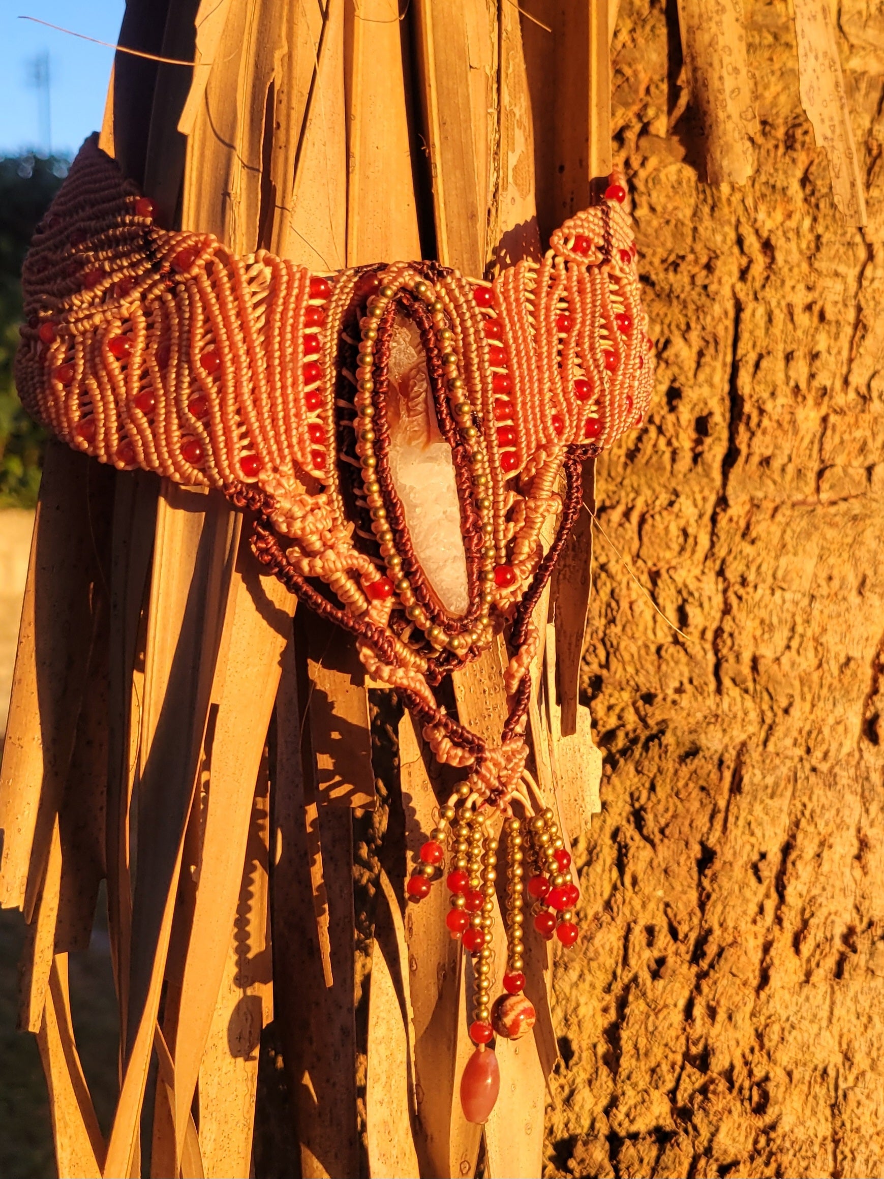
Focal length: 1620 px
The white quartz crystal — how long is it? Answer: Approximately 7.1 centimetres.
